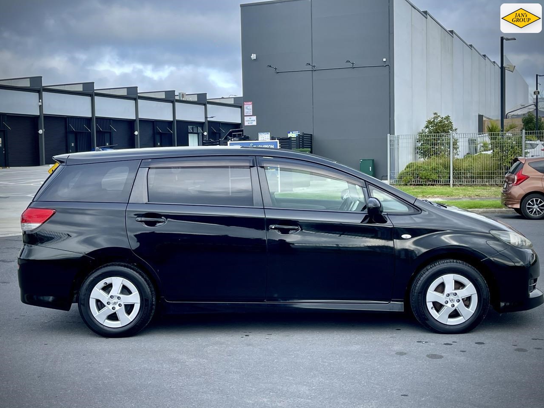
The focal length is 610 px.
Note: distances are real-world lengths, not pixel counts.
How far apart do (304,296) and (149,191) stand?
1.69 m

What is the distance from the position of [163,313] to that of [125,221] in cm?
90

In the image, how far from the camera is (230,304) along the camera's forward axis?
5.45 metres

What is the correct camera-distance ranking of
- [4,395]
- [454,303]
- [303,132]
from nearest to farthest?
[4,395]
[454,303]
[303,132]

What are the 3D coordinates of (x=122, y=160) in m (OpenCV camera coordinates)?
(-1.39, -0.41, 5.69)

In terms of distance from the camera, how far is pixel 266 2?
31.1 metres

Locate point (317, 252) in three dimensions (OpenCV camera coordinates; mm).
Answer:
(403, 429, 5367)

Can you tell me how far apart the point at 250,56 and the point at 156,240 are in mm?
27631

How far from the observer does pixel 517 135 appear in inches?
966

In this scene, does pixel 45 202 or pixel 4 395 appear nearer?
pixel 4 395

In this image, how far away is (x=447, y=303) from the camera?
5.35 metres

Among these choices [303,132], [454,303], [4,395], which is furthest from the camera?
[303,132]

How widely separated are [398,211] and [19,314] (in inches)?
160

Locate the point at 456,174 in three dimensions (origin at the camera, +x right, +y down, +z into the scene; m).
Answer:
(7.57, -1.20, 25.07)

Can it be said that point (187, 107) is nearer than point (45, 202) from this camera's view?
No

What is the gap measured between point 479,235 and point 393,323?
119 cm

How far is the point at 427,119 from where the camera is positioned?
37810 millimetres

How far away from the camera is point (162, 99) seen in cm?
6589

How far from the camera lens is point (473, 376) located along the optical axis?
434cm

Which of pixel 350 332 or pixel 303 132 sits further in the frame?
pixel 303 132

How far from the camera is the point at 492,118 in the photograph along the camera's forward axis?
6943 centimetres

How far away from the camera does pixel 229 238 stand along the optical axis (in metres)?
5.41

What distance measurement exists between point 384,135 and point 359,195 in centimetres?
2530
